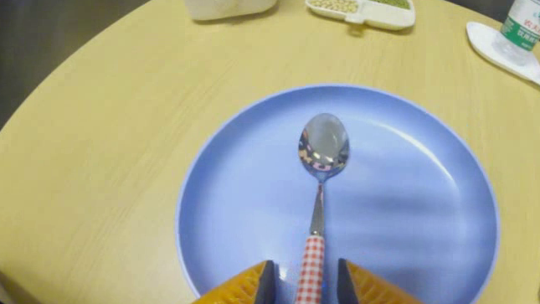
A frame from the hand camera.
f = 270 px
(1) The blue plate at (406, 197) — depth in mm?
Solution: 178 millimeters
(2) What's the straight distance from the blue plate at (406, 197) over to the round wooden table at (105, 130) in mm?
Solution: 298 millimeters
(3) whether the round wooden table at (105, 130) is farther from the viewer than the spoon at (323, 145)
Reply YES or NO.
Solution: YES
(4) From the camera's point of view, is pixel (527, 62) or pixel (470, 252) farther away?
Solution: pixel (527, 62)
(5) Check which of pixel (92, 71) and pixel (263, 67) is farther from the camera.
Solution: pixel (92, 71)
